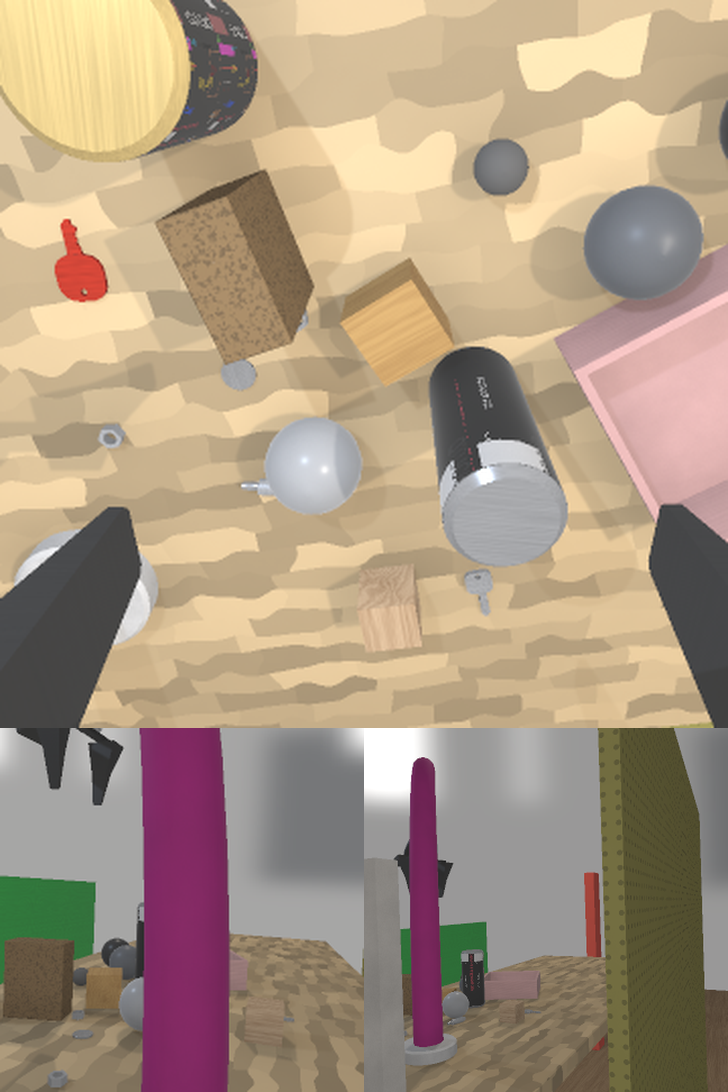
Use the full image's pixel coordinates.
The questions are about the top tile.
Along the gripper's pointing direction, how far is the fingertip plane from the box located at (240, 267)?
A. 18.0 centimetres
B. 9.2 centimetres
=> A. 18.0 centimetres
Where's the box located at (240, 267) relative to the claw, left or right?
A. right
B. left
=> B. left
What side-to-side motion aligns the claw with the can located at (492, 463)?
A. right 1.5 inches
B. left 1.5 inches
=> A. right 1.5 inches
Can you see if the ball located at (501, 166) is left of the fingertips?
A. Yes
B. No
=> B. No
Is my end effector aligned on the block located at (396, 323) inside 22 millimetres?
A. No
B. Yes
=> A. No
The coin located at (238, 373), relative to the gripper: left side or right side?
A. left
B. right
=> A. left
